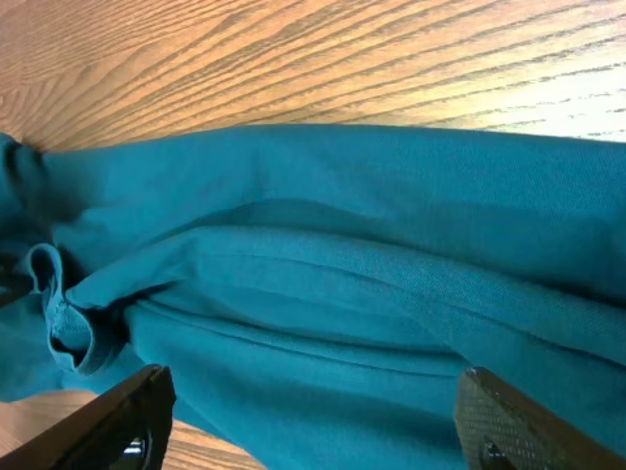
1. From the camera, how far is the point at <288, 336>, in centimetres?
Roughly 26.2 cm.
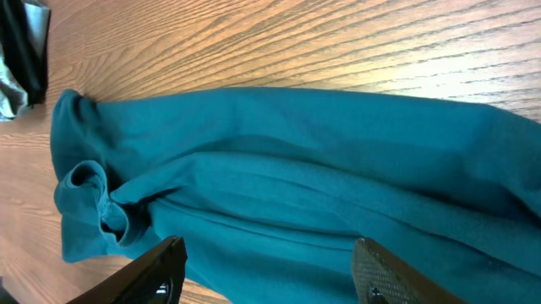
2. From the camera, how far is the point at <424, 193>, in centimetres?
Roughly 18.1 cm.
